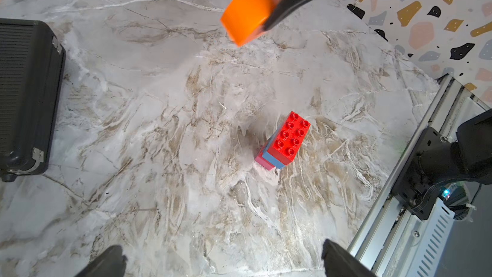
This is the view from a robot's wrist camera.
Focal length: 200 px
How far away is the black case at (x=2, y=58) from the hand's fingertips? Give it in millimeters.
372mm
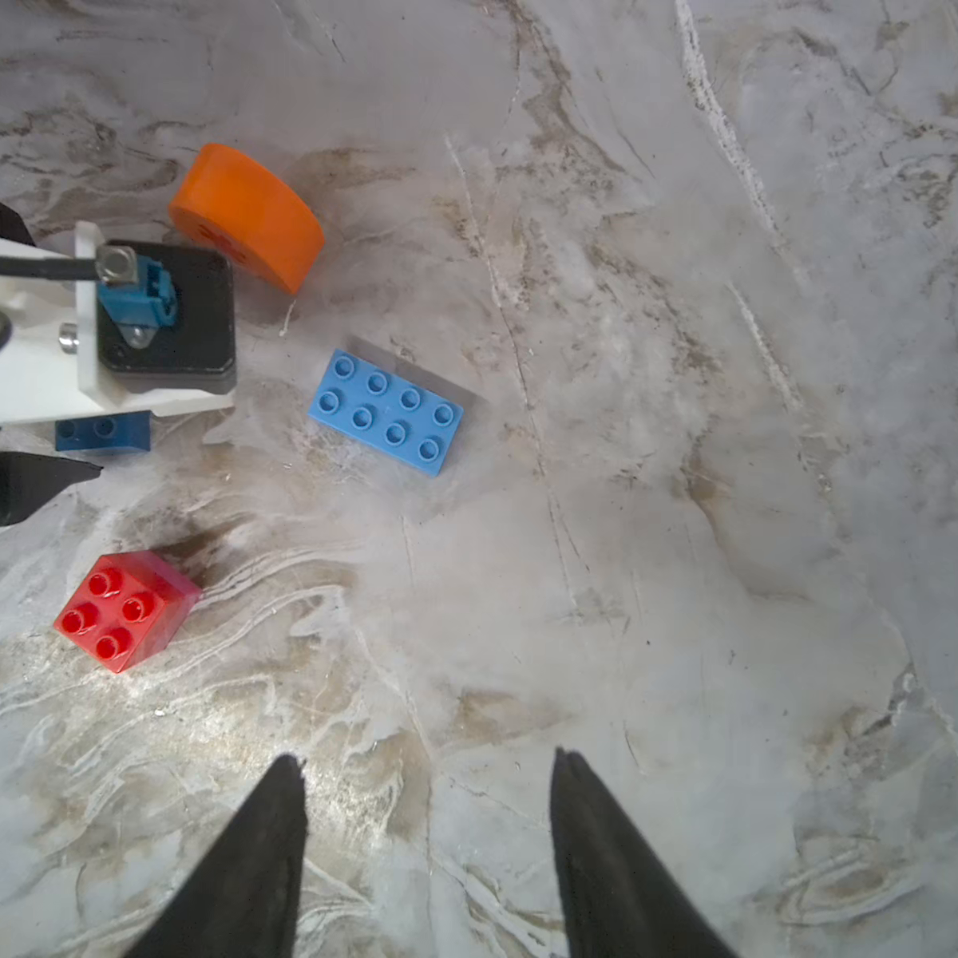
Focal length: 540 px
How far away is the small blue square brick at (x=382, y=410) from the hand's fingertips? Give it in millimeters.
166mm
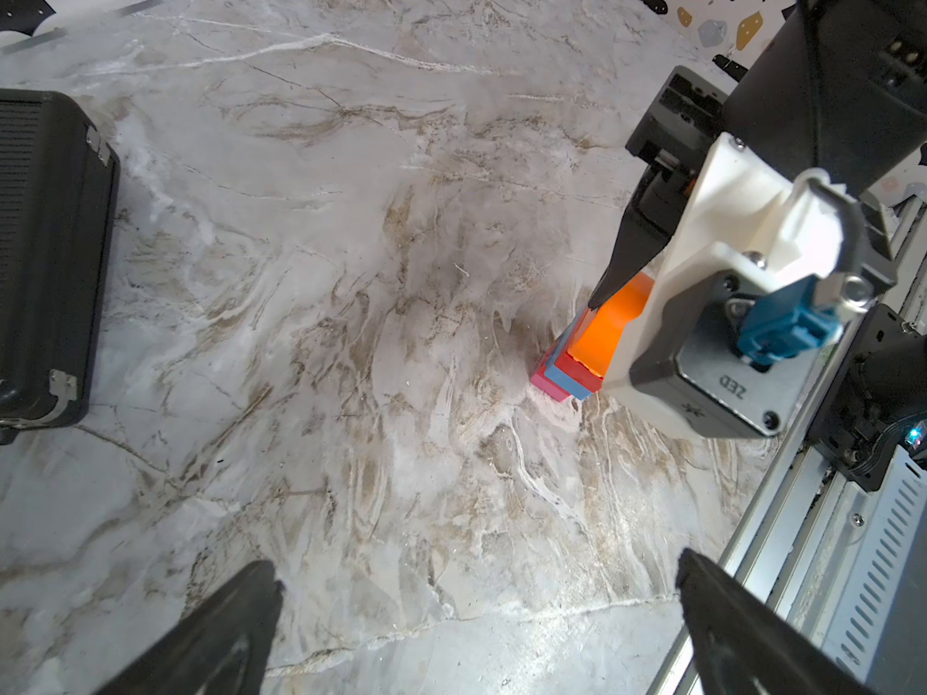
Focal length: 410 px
How far away is the black case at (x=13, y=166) from the hand's fingertips? Give it in millimeters.
361mm
